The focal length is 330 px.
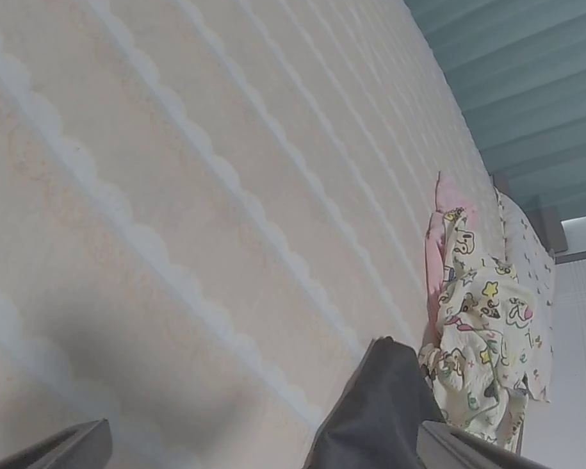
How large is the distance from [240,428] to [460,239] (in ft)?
1.298

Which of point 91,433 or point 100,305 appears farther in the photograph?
point 100,305

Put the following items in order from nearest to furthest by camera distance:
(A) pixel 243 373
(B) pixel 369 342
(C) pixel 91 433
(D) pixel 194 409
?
(C) pixel 91 433
(D) pixel 194 409
(A) pixel 243 373
(B) pixel 369 342

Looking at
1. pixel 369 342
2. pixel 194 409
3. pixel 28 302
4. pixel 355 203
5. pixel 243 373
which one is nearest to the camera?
pixel 28 302

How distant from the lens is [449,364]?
1.107ft

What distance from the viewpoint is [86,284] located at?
0.131 m

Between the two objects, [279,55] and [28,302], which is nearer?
[28,302]

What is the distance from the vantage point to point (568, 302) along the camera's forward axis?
3.570ft

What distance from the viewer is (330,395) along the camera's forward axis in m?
0.240

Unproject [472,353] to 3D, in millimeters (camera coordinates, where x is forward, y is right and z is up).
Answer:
(346, 211, -132)

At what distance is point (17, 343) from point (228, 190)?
148 millimetres

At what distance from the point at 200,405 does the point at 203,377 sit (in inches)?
0.59

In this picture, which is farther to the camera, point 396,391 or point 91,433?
point 396,391

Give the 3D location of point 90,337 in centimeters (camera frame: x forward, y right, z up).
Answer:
(12.6, -8.9, -4.4)

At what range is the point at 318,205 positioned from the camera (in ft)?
0.926

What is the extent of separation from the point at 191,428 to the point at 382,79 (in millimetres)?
536

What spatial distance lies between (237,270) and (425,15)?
155.6 centimetres

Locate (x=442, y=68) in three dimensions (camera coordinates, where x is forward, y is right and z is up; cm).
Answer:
(137.0, 67.6, 75.1)

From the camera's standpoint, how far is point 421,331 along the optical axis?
393mm

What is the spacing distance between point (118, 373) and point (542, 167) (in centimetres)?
189.8

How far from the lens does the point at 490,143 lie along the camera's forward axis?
1.494 meters

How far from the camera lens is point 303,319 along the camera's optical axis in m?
0.236

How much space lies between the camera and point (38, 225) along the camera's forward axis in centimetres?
12.0
